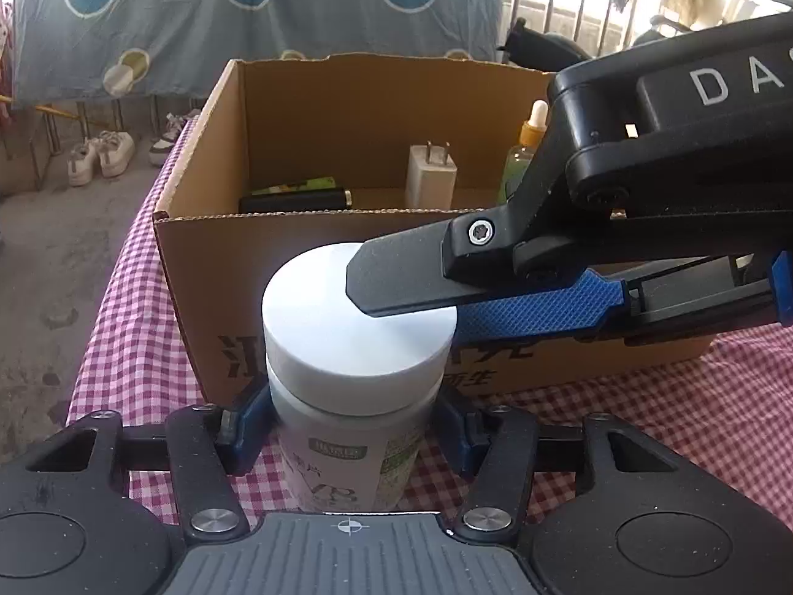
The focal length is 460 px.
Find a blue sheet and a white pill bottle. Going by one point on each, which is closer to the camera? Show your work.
Blue sheet: at (137, 0), depth ≈ 113.4 cm
White pill bottle: at (355, 382), depth ≈ 9.4 cm
Depths: 9.4 < 113.4
Closer: white pill bottle
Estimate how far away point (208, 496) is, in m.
0.068
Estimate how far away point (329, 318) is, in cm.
10.5
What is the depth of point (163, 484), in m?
0.173
